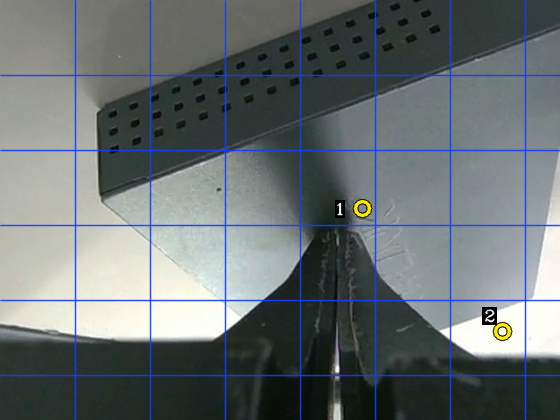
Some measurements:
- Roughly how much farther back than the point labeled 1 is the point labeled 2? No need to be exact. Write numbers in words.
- Nine inches
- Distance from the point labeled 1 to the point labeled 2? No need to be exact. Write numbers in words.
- Ten inches
